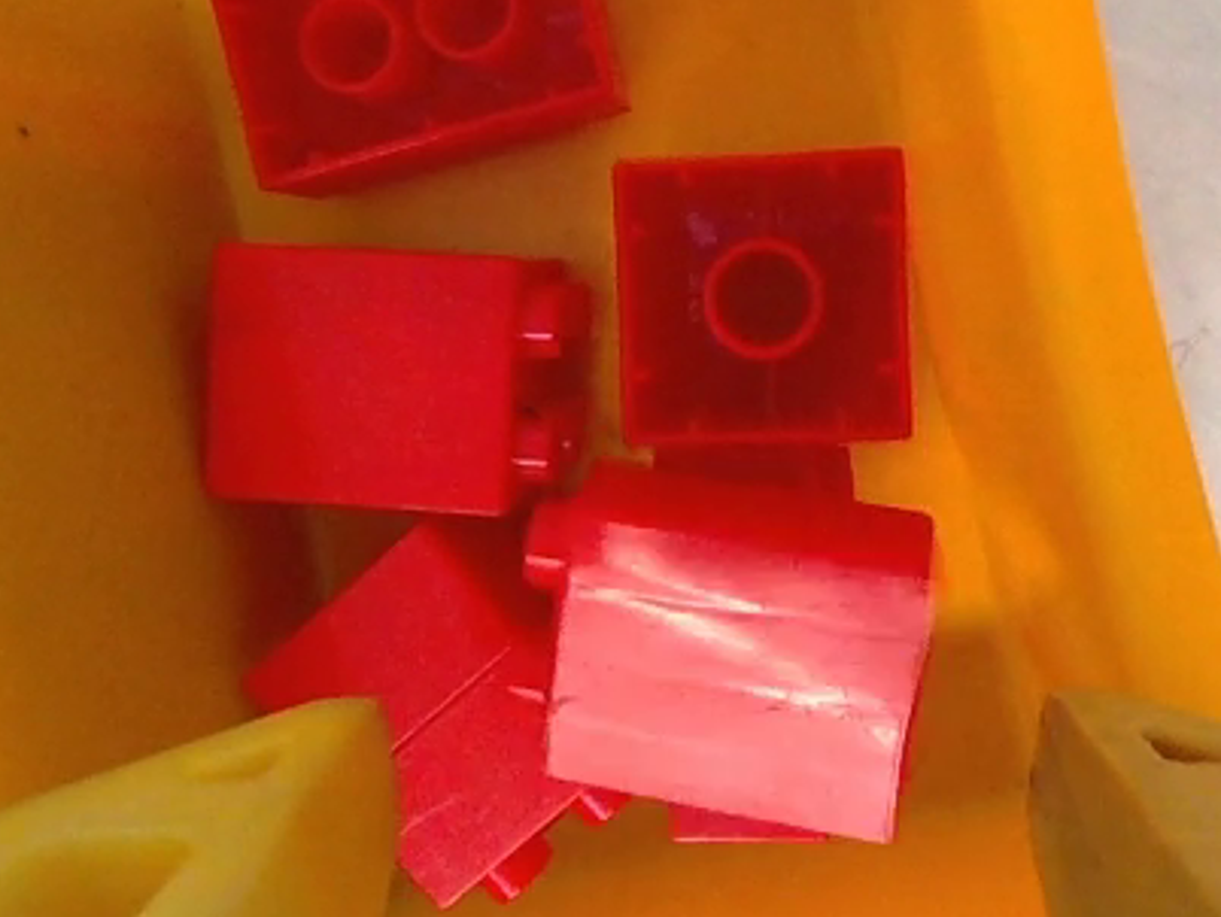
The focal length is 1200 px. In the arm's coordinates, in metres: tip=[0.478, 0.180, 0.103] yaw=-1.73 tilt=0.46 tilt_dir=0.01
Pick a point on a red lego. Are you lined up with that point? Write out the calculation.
Red lego: pixel (411, 34)
Spot straight below the gripper: (734, 647)
Gap right in the picture ~ -0.043 m
Gap up in the picture ~ 0.071 m
Picture right, in the arm's axes = (cos(yaw), sin(yaw)) = (cos(-1.73), sin(-1.73)) = (-0.159, -0.987)
Picture up, in the arm's axes = (-sin(yaw), cos(yaw)) = (0.987, -0.159)
Move = gap right * picture right + gap up * picture up = -0.043 * (-0.159, -0.987) + 0.071 * (0.987, -0.159) = (0.077, 0.031) m
Goal = tip + move = (0.478, 0.180) + (0.077, 0.031) = (0.555, 0.211) m
Length of the move = sqrt(0.077**2 + 0.031**2) = 0.083 m
Lined up (within 0.02 m)? 0.083 >= 0.02, so no
